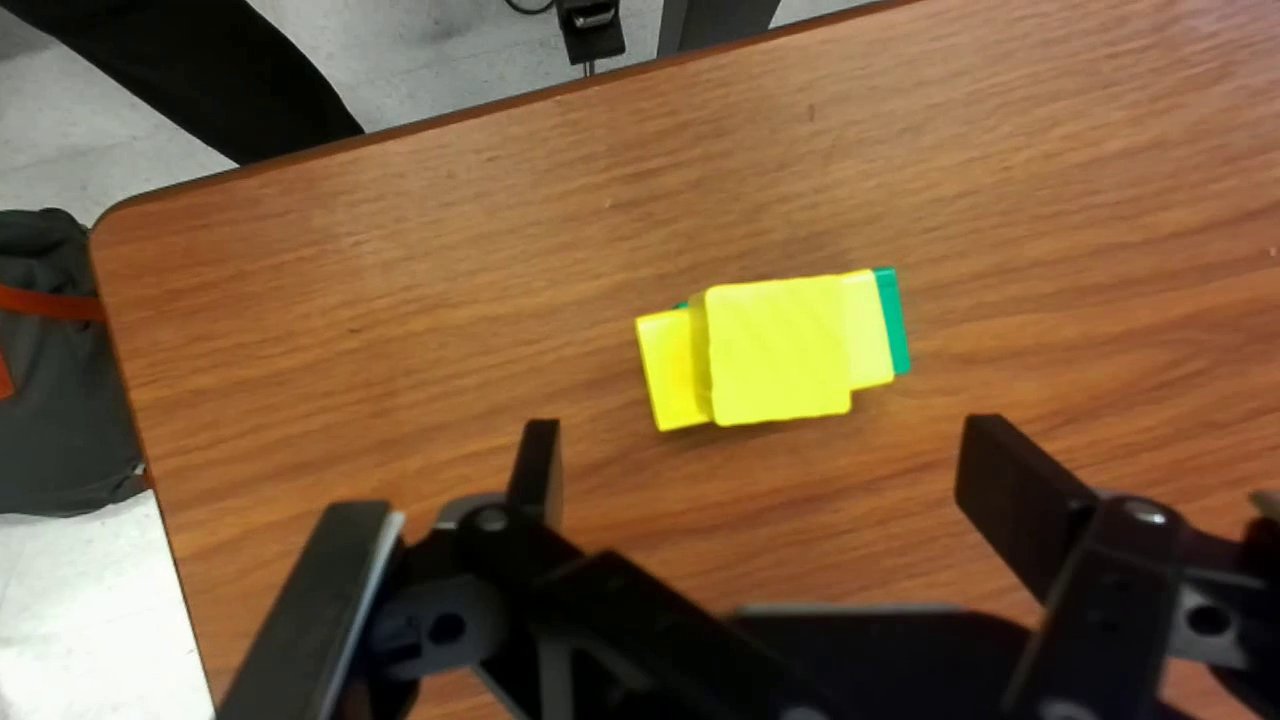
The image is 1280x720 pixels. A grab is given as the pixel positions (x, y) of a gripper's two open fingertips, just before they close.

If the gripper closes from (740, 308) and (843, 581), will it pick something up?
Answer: No

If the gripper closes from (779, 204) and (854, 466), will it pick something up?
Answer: Yes

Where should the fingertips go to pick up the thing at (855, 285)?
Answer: [[746, 248], [783, 444]]

